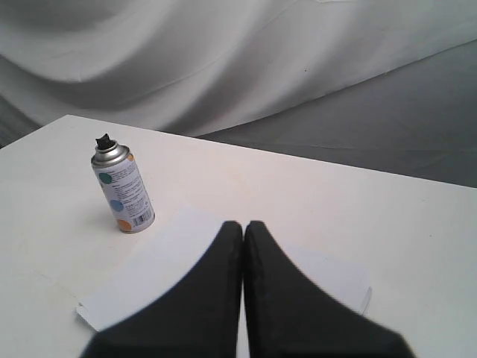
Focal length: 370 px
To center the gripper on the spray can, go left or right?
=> left
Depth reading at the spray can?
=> approximately 51.3 centimeters
